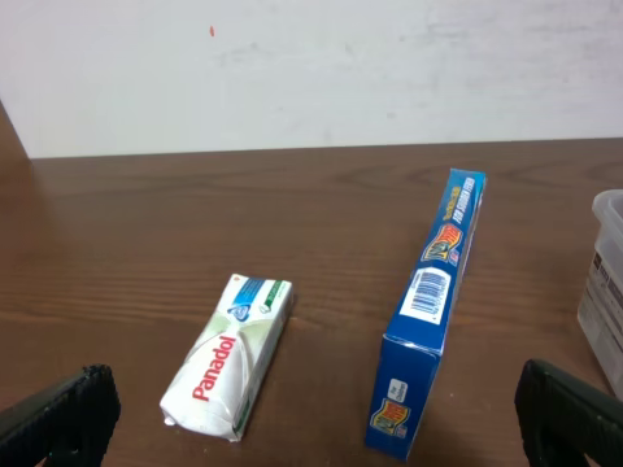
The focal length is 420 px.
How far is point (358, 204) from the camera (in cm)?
47.7
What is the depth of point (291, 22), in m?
0.521
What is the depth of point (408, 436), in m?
0.222
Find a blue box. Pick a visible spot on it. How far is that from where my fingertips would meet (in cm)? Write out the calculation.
Where the fingertips would meet: pixel (302, 383), depth ≈ 9.5 cm
Blue box: pixel (417, 330), depth ≈ 18.5 cm
Forward = object depth − fingertip depth = 18.5 − 9.5 = 9.0 cm
Right of the fingertips ≈ 4.9 cm
Down from the fingertips ≈ 0.8 cm
Distance = √(forward² + right² + down²) = √(9.0² + 4.9² + 0.8²) = 10.3 cm
